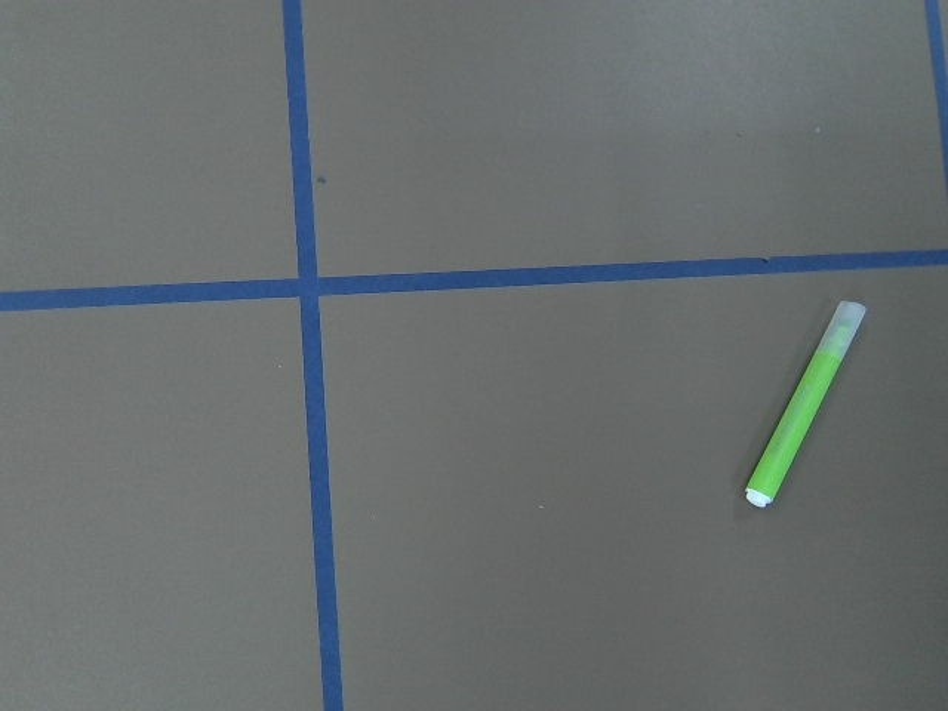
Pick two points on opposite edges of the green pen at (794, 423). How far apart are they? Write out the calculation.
Real size ~ 13.6 cm
Endpoints: (754, 505), (855, 302)
Apparent size = sqrt((855 - 754)**2 + (505 - 302)**2) = 227 px
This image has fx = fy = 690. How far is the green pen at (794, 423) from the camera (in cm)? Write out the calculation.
Distance from the camera = focal length * real size / apparent size = 690 * 13.6 / 227 = 41.3 cm
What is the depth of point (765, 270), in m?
0.412
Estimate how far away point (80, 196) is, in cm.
36.2
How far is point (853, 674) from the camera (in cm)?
40.3
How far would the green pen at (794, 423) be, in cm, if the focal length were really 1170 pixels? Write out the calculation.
Distance from the camera = focal length * real size / apparent size = 1170 * 13.6 / 227 = 70.1 cm
